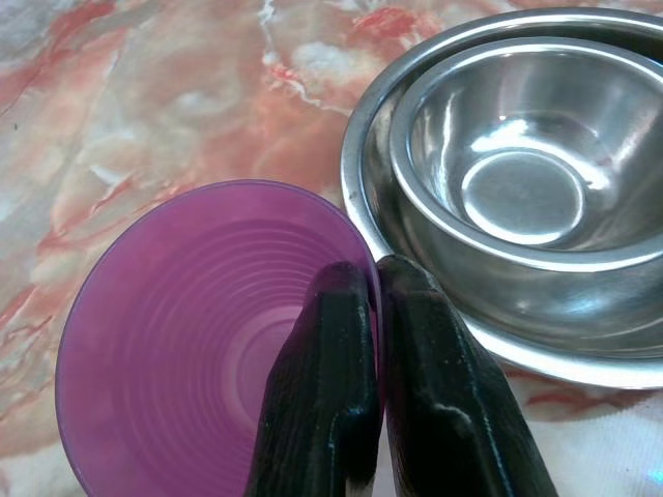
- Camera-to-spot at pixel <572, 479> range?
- 14.4 centimetres
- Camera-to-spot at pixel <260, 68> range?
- 29.3 centimetres
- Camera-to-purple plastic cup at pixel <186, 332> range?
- 13.8 centimetres
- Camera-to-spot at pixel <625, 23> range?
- 18.4 centimetres
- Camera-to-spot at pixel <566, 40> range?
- 18.6 centimetres
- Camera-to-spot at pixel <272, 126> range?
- 26.0 centimetres
